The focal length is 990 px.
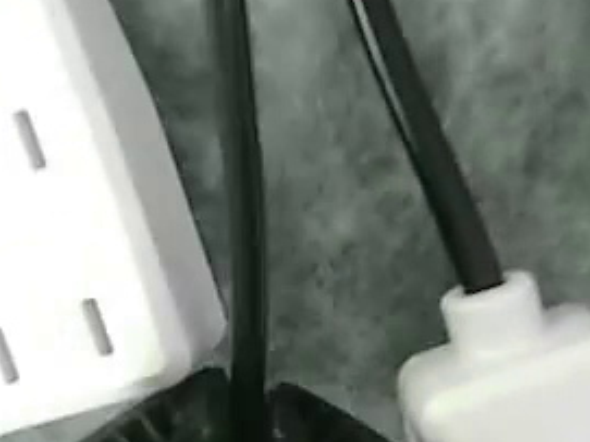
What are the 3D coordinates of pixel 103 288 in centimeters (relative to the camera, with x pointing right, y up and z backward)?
(-2.4, -0.8, -12.2)

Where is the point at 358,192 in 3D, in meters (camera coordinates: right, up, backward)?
(0.009, 0.004, -0.139)

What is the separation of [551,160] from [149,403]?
0.206 ft

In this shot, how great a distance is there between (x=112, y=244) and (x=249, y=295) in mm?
18

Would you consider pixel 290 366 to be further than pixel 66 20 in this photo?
Yes

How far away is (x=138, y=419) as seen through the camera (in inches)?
4.43

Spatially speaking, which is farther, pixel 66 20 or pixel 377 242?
pixel 377 242

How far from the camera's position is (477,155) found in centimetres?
13.6

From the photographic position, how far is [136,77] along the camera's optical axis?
130mm

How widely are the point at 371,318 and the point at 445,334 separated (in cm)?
1.1

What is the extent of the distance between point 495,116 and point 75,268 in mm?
59

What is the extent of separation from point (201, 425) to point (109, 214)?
0.028 m

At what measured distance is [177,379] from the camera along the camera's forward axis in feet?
0.411

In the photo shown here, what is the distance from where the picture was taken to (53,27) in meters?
0.117

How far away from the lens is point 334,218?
0.459ft

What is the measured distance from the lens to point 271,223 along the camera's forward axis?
14.1cm

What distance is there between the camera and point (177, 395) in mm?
121

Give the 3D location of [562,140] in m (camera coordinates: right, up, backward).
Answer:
(0.036, 0.011, -0.134)

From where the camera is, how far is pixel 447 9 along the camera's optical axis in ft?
0.430

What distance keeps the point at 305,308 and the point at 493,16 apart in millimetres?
48
